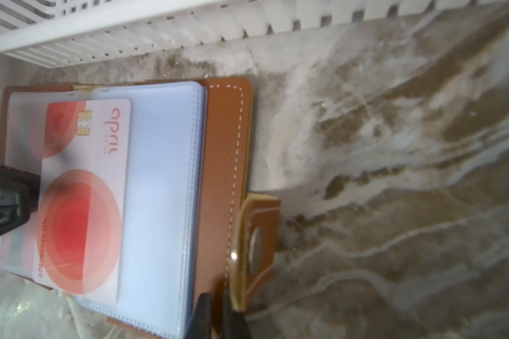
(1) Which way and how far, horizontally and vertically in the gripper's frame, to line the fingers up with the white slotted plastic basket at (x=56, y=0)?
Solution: Move 9.4 cm to the left and 9.9 cm up.
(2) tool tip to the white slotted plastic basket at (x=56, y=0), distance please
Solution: Distance is 18.0 cm.
